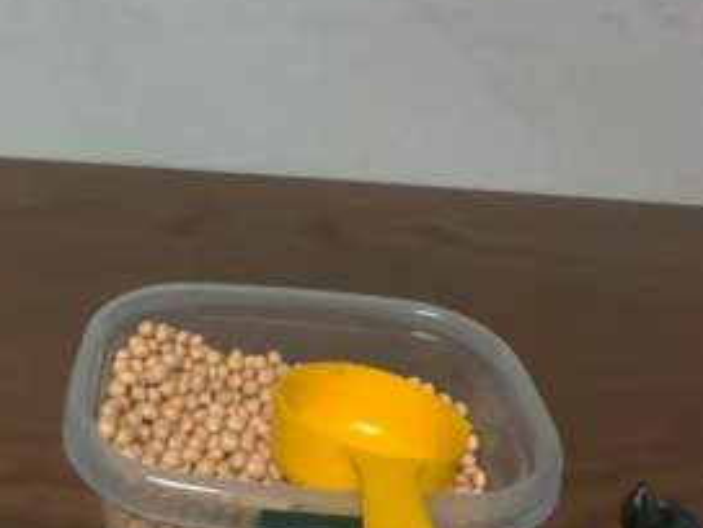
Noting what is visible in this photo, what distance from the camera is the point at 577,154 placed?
0.672 metres

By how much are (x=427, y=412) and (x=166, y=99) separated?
36.5 centimetres

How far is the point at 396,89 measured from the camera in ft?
2.033

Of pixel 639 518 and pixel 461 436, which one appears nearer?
pixel 639 518

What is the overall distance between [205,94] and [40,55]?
118mm

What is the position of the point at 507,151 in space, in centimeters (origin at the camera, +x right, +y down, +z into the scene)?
(11.0, -8.2, 66.1)

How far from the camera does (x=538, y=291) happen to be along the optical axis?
0.544 meters

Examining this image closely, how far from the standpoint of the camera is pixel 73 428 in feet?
0.816

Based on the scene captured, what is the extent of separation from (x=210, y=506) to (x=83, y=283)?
0.822 feet

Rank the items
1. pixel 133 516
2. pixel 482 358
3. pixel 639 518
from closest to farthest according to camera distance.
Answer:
pixel 639 518
pixel 133 516
pixel 482 358

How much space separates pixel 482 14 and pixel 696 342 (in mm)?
254

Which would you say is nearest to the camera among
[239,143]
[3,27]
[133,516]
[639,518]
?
[639,518]

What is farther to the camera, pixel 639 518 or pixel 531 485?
pixel 531 485

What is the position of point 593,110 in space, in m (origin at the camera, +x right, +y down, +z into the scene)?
(0.168, -0.110, 0.658)

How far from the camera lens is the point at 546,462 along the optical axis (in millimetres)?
279

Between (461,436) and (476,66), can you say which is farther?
(476,66)

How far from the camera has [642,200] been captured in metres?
0.703

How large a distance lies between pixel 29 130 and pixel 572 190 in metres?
0.410

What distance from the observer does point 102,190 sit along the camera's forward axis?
22.14 inches

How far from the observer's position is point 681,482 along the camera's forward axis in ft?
1.328

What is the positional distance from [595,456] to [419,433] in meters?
0.138

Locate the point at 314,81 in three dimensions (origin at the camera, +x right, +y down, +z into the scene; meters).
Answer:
(-0.029, -0.128, 0.604)

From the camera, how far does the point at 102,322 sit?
299 millimetres
